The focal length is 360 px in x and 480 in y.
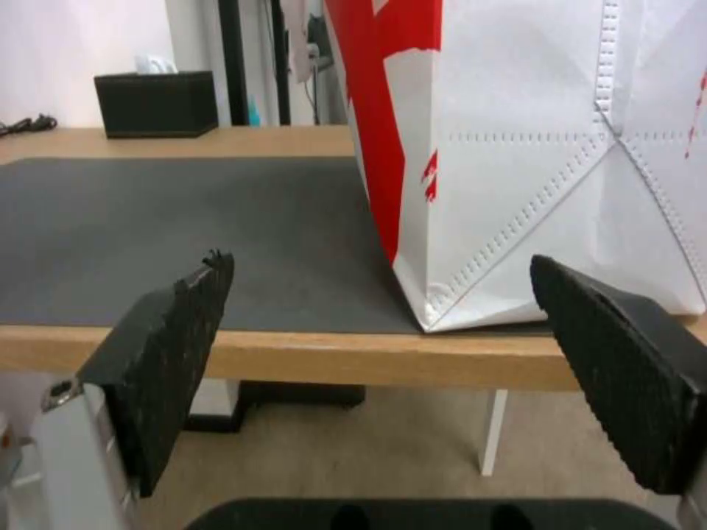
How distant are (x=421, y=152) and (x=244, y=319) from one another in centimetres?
16.4

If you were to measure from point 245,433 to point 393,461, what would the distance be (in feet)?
1.622

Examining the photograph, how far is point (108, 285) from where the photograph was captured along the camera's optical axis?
310mm

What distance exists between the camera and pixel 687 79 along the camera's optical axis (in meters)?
0.211

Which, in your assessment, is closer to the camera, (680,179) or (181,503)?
(680,179)

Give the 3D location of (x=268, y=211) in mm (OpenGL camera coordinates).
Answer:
(-104, 48, -429)

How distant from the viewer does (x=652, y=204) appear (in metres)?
0.234

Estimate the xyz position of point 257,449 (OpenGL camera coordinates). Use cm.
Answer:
(-31.5, -44.4, -114.5)

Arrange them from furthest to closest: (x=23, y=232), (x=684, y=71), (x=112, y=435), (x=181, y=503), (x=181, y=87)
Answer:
1. (x=181, y=503)
2. (x=181, y=87)
3. (x=23, y=232)
4. (x=684, y=71)
5. (x=112, y=435)

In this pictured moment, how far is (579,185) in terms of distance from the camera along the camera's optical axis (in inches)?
9.15

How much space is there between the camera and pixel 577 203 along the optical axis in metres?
0.236

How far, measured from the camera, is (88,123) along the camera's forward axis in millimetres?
886

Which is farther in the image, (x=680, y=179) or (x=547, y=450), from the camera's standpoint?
(x=547, y=450)

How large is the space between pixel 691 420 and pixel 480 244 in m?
0.181

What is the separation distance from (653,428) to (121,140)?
0.909 meters

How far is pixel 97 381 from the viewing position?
0.238 feet

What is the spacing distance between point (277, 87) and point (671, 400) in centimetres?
159.1

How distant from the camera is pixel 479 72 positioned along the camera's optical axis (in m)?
0.214

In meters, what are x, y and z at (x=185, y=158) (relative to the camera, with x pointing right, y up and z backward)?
(-0.301, 0.142, -0.631)

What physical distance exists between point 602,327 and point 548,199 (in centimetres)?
16.3

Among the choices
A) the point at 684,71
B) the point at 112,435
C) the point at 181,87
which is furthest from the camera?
the point at 181,87

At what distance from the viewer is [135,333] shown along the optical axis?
0.083 m

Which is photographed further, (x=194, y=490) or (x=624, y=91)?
(x=194, y=490)
